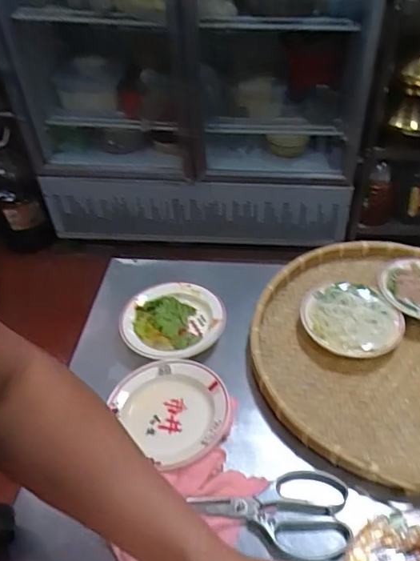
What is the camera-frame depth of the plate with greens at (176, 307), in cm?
68.7
